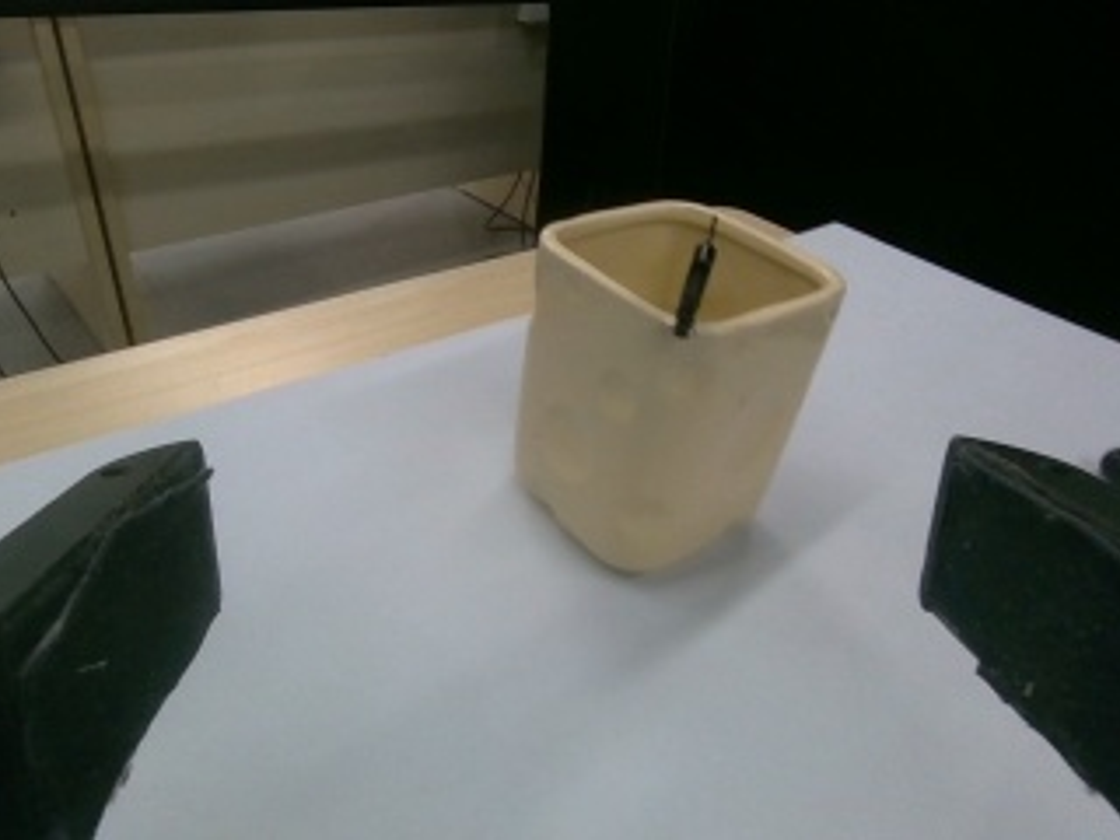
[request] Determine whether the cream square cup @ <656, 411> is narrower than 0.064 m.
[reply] no
